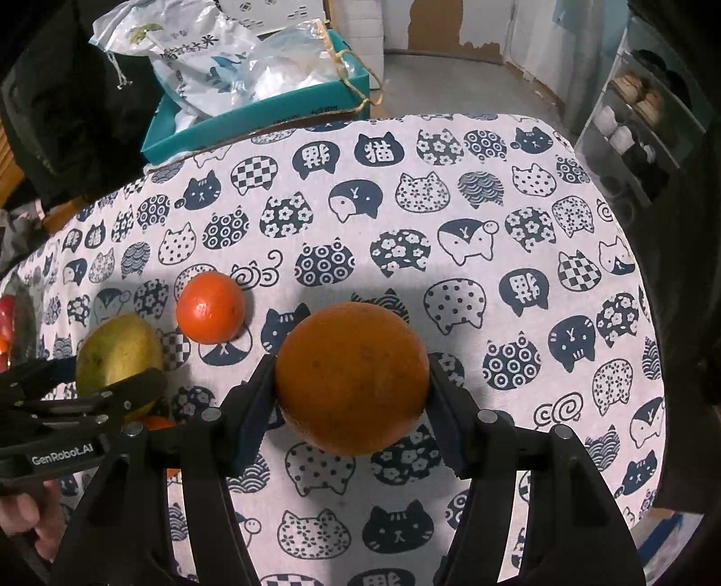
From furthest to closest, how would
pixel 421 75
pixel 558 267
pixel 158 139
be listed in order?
pixel 421 75 → pixel 158 139 → pixel 558 267

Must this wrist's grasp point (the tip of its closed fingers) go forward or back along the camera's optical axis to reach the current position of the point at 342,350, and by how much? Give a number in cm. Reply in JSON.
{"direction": "back", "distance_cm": 4.1}

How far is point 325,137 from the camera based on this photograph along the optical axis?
7.94 inches

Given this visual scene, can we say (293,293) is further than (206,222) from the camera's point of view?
No

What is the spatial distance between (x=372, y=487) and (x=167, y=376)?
0.516 feet

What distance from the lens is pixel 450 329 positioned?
0.163m

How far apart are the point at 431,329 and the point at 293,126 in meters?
0.334

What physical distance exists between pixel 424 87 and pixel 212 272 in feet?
3.835

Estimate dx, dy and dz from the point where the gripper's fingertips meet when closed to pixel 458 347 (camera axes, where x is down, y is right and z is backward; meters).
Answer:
(-0.003, 0.065, -0.028)

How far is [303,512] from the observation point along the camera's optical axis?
4.83 inches

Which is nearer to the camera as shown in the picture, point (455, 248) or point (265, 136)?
point (455, 248)

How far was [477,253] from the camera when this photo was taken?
17.6 cm

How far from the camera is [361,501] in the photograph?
0.126m

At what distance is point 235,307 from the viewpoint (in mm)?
154

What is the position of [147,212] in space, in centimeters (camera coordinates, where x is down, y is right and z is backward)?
(-7.4, -18.8, -20.3)

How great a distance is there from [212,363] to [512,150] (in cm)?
29.5

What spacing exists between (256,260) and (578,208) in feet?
0.848

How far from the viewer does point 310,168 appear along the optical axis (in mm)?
201

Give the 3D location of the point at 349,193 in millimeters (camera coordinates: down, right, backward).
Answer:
(-73, 1, -197)

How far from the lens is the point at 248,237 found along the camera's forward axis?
19.6 centimetres

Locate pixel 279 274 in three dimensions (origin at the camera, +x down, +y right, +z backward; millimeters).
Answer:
(-12, -47, -187)

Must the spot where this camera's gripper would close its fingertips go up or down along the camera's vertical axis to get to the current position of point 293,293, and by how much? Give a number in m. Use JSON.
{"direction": "up", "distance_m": 0.035}

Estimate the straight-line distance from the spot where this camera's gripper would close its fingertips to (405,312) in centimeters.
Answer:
5.9

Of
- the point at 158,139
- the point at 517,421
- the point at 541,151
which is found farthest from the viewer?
the point at 158,139

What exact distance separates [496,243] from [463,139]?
0.321 ft

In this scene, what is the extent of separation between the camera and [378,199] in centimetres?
19.6

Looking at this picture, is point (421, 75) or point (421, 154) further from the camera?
point (421, 75)
